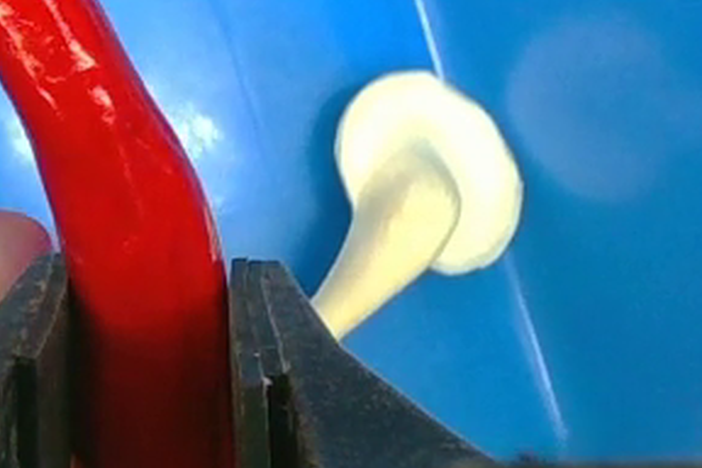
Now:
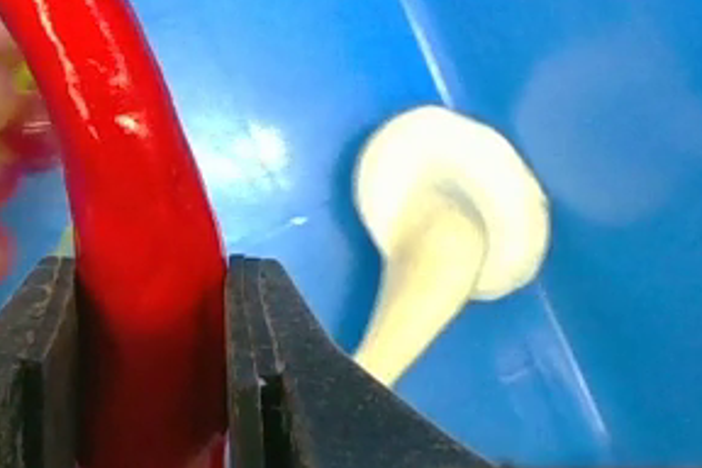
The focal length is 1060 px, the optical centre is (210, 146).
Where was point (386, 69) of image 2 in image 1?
[378, 32]
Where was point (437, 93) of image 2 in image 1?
[428, 59]
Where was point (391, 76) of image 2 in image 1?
[382, 39]
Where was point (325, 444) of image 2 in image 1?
on the gripper
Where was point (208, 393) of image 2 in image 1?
moved
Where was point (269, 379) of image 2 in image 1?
on the gripper
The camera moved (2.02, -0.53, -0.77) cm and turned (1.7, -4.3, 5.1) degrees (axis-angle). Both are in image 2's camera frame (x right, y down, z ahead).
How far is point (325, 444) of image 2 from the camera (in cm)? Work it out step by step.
Same point in image 1: it moves with the camera, so can't triangulate
Estimated depth ≈ 8.1 cm
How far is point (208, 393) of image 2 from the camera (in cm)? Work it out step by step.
Same point in image 1: it moved, so can't triangulate
Estimated depth ≈ 13.1 cm
